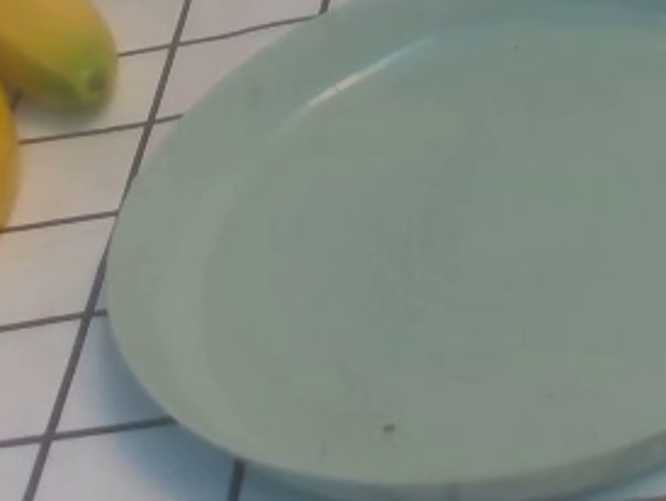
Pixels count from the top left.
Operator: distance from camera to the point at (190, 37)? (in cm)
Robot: It's roughly 44.9 cm from the lens.
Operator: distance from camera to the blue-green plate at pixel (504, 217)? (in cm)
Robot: It's roughly 34.2 cm from the lens.
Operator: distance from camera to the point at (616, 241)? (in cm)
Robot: It's roughly 32.5 cm from the lens.
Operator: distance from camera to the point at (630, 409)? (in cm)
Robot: It's roughly 28.7 cm from the lens.
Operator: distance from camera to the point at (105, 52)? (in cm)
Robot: It's roughly 42.1 cm from the lens.
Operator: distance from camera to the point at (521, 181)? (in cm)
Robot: It's roughly 35.1 cm from the lens.
